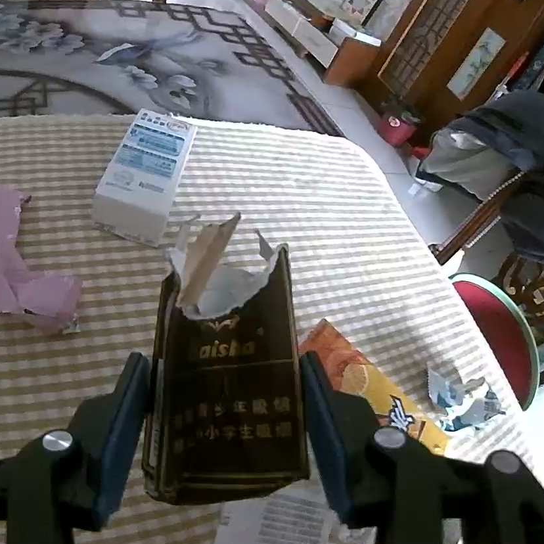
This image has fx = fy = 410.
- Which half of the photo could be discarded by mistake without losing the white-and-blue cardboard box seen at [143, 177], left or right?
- right
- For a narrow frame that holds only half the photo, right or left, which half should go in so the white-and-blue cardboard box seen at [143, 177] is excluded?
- right
